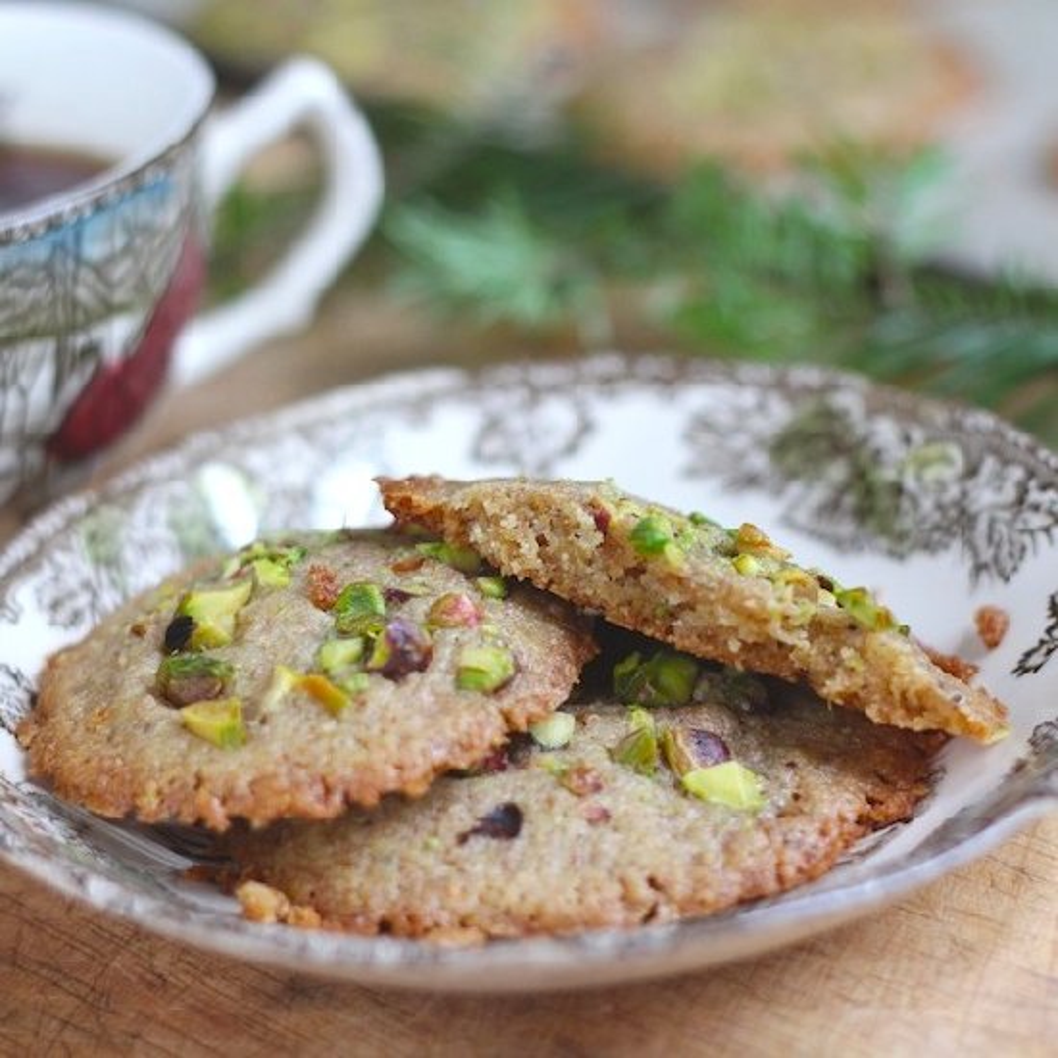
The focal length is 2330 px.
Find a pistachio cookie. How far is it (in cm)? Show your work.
Position in the image: (604, 818)
Opposite edges: (241, 893), (939, 743)
Apparent size = √((939 - 241)² + (893 - 743)²) = 714 px
True size ≈ 7.1 cm
Depth = focal length · true size / apparent size = 2330 · 7.1 / 714 = 23.2 cm
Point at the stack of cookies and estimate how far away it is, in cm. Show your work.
Position in the image: (504, 718)
Opposite edges: (27, 718), (1005, 710)
Apparent size = √((1005 - 27)² + (718 - 710)²) = 978 px
True size ≈ 9.9 cm
Depth = focal length · true size / apparent size = 2330 · 9.9 / 978 = 23.6 cm
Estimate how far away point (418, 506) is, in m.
0.256
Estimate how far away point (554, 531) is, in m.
0.245
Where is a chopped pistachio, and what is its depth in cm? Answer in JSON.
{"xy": [268, 558], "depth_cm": 26.1}
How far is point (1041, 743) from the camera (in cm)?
24.0
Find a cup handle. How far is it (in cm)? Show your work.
Position in the image: (320, 235)
Opposite edges: (224, 366), (327, 70)
Apparent size = √((327 - 224)² + (366 - 70)²) = 313 px
True size ≈ 4.7 cm
Depth = focal length · true size / apparent size = 2330 · 4.7 / 313 = 35.0 cm
